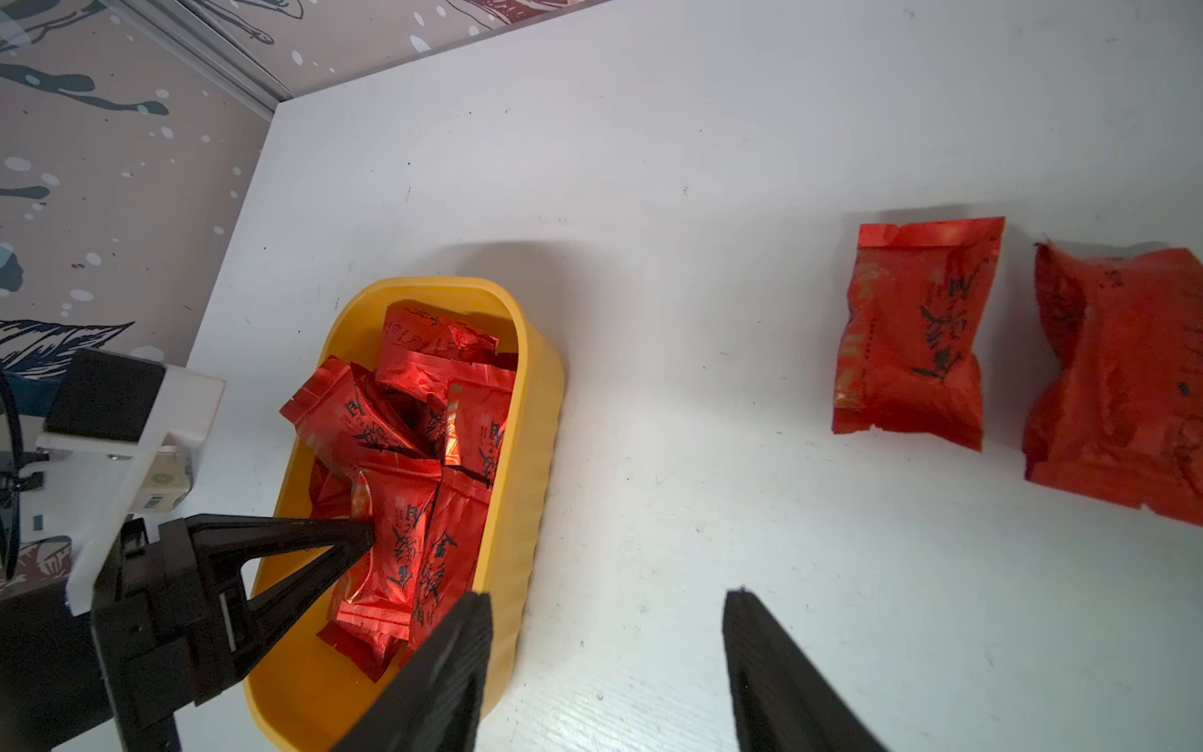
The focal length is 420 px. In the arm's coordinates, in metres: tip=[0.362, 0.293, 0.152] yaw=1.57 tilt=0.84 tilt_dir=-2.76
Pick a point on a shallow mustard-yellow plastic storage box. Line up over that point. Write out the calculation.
Shallow mustard-yellow plastic storage box: pixel (311, 693)
Going straight down, the gripper lands at: (708, 558)
Gap right in the image ≈ -0.220 m
Gap up in the image ≈ -0.071 m
Image right, in the arm's axes = (cos(yaw), sin(yaw)) = (cos(1.57), sin(1.57)) = (0.001, 1.000)
Image up, in the arm's axes = (-sin(yaw), cos(yaw)) = (-1.000, 0.001)
Move = gap right × image right + gap up × image up = -0.220 × (0.001, 1.000) + (-0.071) × (-1.000, 0.001) = (0.071, -0.220) m
Goal = tip + move = (0.362, 0.293) + (0.071, -0.220) = (0.433, 0.073) m
Distance to move = √(0.071² + (-0.220)²) = 0.231 m
Lined up already (within 0.02 m)? 0.231 ≥ 0.02, so no
